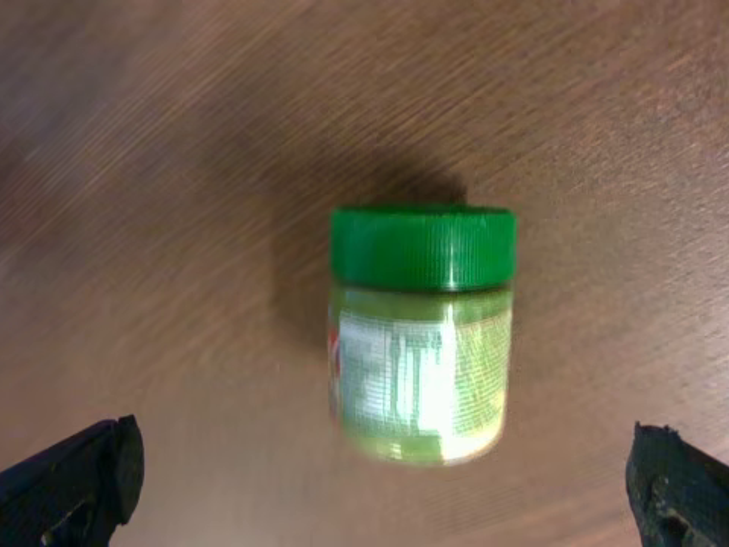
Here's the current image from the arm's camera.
> Can you estimate how wide the green-lidded jar actually is? A rough figure will do.
6 cm
> how far away is the green-lidded jar from the camera in this shot
A rough figure will do.
15 cm
